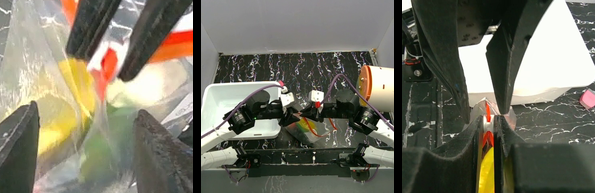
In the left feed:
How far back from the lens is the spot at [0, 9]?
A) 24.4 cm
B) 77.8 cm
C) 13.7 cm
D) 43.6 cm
D) 43.6 cm
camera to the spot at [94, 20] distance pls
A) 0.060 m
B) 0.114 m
B) 0.114 m
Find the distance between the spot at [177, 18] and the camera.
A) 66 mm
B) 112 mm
B) 112 mm
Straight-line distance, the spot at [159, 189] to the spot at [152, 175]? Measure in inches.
0.5 in.
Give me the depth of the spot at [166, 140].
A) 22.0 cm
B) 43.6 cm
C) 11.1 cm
C) 11.1 cm
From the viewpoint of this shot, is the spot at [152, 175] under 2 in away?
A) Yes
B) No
B) No
